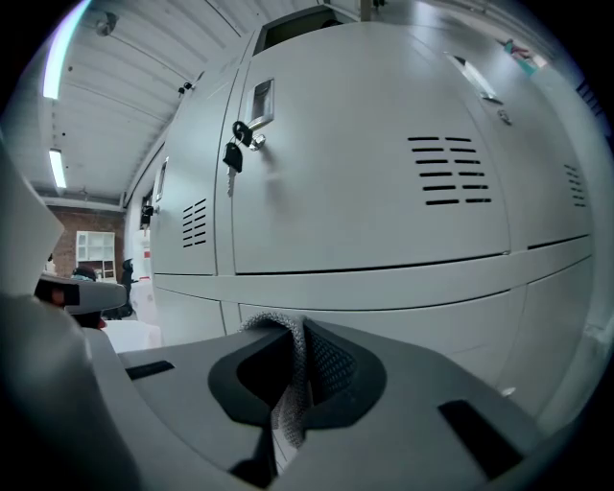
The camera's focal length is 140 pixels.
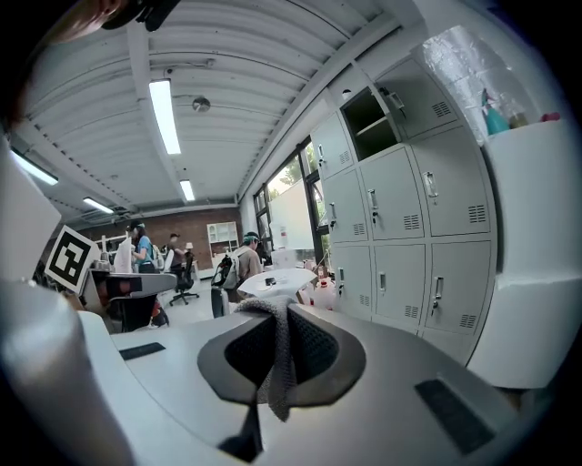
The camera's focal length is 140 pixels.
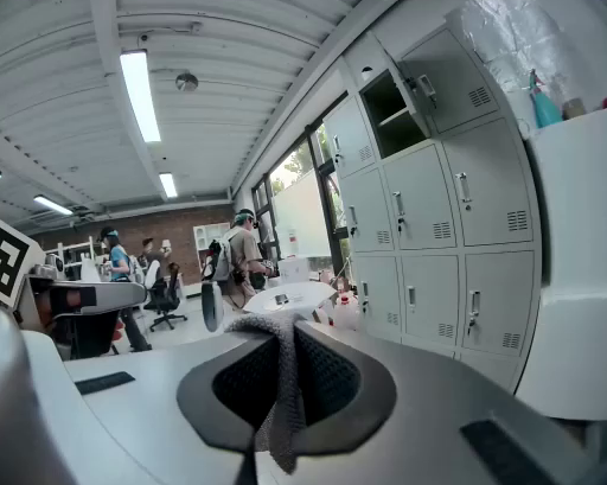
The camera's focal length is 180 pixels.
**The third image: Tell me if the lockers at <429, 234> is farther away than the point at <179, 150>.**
no

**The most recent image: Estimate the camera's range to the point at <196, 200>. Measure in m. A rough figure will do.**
4.28 metres

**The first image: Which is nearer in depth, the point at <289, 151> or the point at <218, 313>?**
the point at <289, 151>

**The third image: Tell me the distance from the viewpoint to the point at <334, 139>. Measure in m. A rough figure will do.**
1.02 metres

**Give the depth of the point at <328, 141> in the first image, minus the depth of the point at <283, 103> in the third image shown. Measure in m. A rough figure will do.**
-1.81 metres

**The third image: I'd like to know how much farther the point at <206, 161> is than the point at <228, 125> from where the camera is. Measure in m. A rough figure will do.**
0.87 metres

